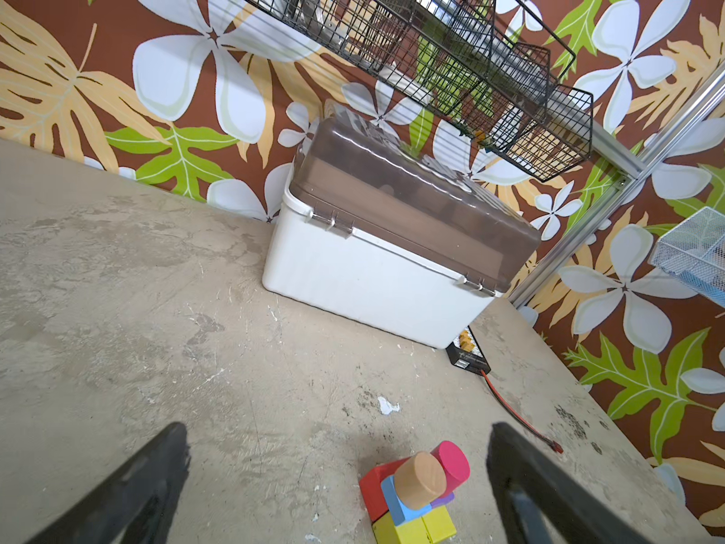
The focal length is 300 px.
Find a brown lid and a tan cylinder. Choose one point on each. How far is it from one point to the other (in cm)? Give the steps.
Brown lid: pixel (398, 195), depth ~ 34.8 cm
Tan cylinder: pixel (419, 477), depth ~ 22.6 cm
Offset in the image plane ~ 22.3 cm
Depth offset = 34.8 - 22.6 = 12.2 cm
Straight-line distance = sqrt(offset in the image plane**2 + depth offset**2) = sqrt(22.3**2 + 12.2**2) = 25.4 cm
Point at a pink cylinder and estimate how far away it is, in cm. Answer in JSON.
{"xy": [447, 452], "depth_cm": 25.4}
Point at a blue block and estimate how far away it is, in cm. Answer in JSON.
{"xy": [401, 514], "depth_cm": 23.4}
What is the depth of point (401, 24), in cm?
43.5
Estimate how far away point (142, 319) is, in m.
0.30
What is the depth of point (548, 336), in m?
0.80
